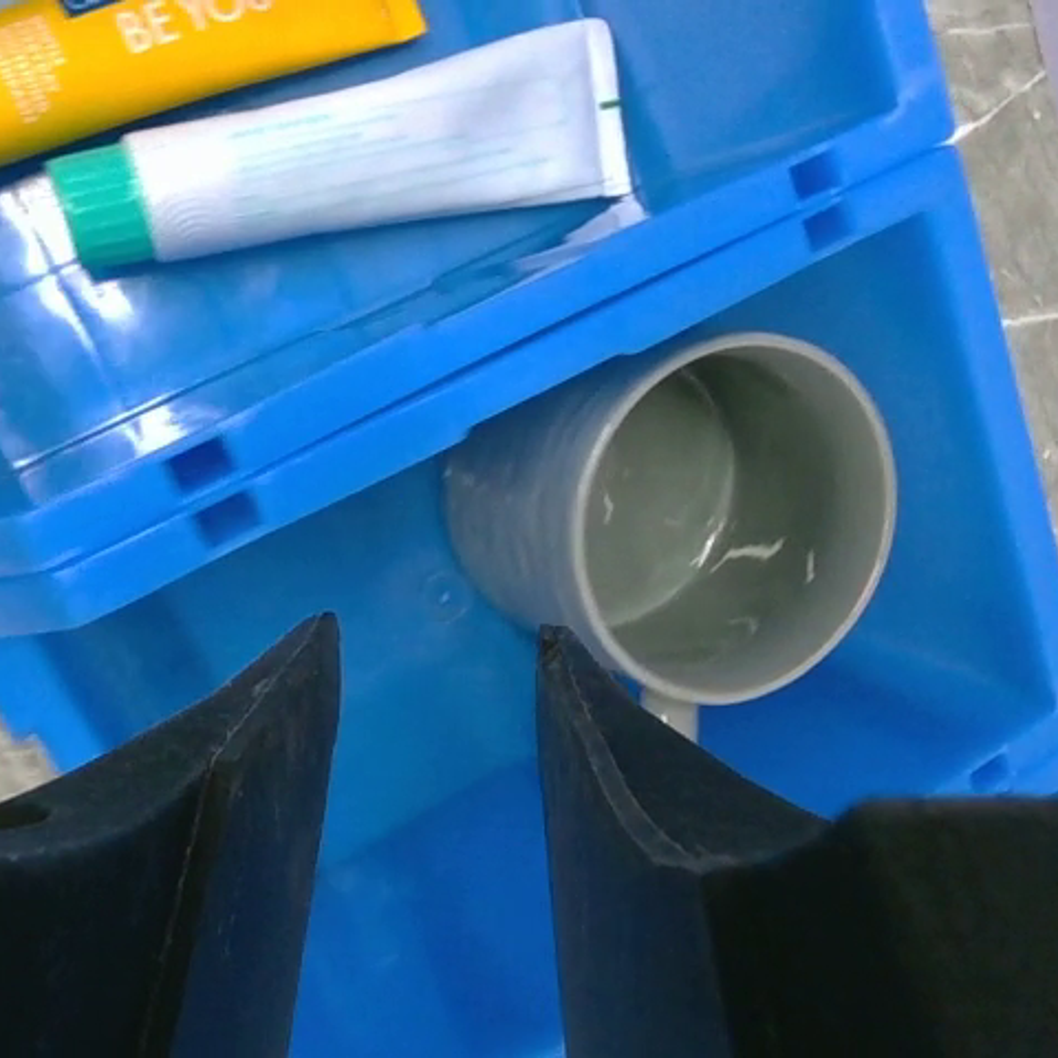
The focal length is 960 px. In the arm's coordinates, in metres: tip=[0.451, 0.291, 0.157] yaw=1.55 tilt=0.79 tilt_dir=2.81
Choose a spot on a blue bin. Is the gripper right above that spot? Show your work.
Blue bin: at (58, 406)
Going straight down, the gripper lands at: (309, 527)
Gap right in the image: about -0.067 m
Gap up in the image: about 0.036 m
Image right, in the arm's axes = (cos(yaw), sin(yaw)) = (cos(1.55), sin(1.55)) = (0.021, 1.000)
Image up, in the arm's axes = (-sin(yaw), cos(yaw)) = (-1.000, 0.021)
Move = gap right * image right + gap up * image up = -0.067 * (0.021, 1.000) + 0.036 * (-1.000, 0.021) = (-0.037, -0.066) m
New position = tip + move = (0.451, 0.291) + (-0.037, -0.066) = (0.414, 0.225) m
Length of the move = sqrt((-0.037)^2 + (-0.066)^2) = 0.076 m
Lined up (within 0.02 m)? 0.076 >= 0.02, so no
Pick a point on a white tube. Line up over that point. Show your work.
White tube: at (474, 133)
Going straight down, the gripper lands at: (309, 527)
Gap right in the image: about 0.045 m
Gap up in the image: about 0.110 m
Image right, in the arm's axes = (cos(yaw), sin(yaw)) = (cos(1.55), sin(1.55)) = (0.021, 1.000)
Image up, in the arm's axes = (-sin(yaw), cos(yaw)) = (-1.000, 0.021)
Move = gap right * image right + gap up * image up = 0.045 * (0.021, 1.000) + 0.110 * (-1.000, 0.021) = (-0.109, 0.047) m
New position = tip + move = (0.451, 0.291) + (-0.109, 0.047) = (0.342, 0.338) m
Length of the move = sqrt((-0.109)^2 + 0.047^2) = 0.119 m
Lined up already (within 0.02 m)? 0.119 >= 0.02, so no
